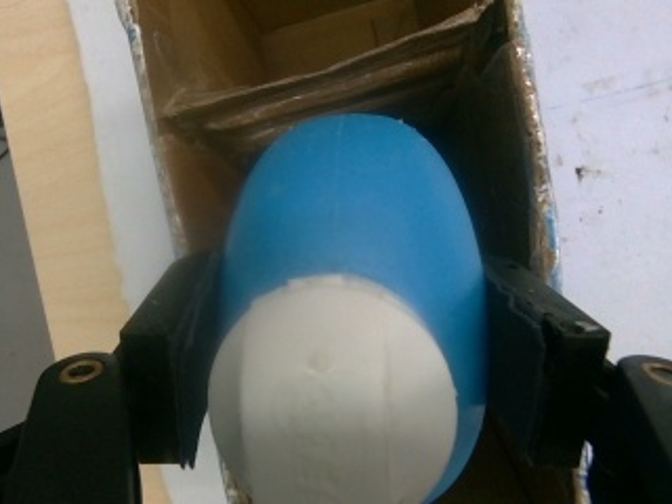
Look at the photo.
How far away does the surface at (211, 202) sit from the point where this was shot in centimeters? 15.6 cm
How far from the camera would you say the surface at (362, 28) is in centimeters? 27.9 cm
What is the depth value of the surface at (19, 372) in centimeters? 107.4 cm
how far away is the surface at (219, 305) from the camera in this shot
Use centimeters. 8.7 cm
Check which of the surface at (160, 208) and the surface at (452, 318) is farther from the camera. the surface at (160, 208)
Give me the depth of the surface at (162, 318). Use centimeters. 7.2 cm
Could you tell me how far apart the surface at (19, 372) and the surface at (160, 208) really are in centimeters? 107.0 cm
